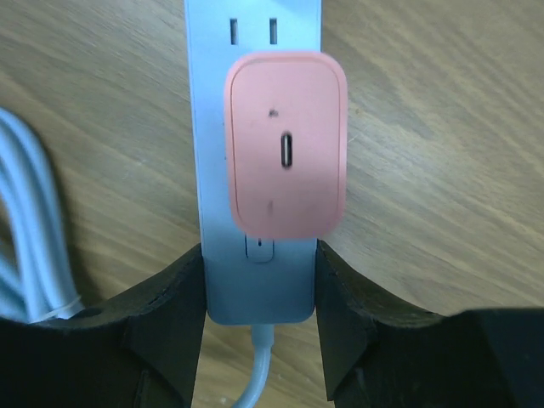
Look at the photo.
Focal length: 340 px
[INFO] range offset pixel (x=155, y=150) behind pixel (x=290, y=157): 0.044 m.
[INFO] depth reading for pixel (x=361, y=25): 0.137 m.
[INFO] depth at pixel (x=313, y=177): 0.104 m.
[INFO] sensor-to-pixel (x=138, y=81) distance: 0.137 m.
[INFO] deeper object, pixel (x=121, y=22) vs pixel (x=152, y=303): Pixel (x=121, y=22).
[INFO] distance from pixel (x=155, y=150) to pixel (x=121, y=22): 0.051 m.
